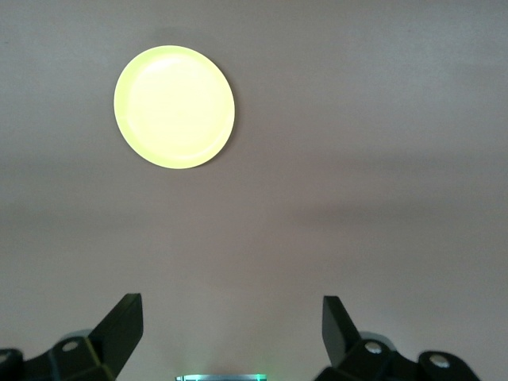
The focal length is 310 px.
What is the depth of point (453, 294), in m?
0.60
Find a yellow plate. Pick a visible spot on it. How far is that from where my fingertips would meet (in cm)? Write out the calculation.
Where the fingertips would meet: at (235, 303), depth ≈ 16.4 cm
Yellow plate: at (173, 97), depth ≈ 47.9 cm
Forward = object depth - fingertip depth = 47.9 - 16.4 = 31.5 cm
Right of the fingertips ≈ -11.8 cm
Down from the fingertips ≈ -20.8 cm
Distance = √(forward² + right² + down²) = √(31.5² + (-11.8)² + (-20.8)²) = 39.5 cm
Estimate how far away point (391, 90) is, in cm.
48.7
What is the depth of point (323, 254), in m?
0.57
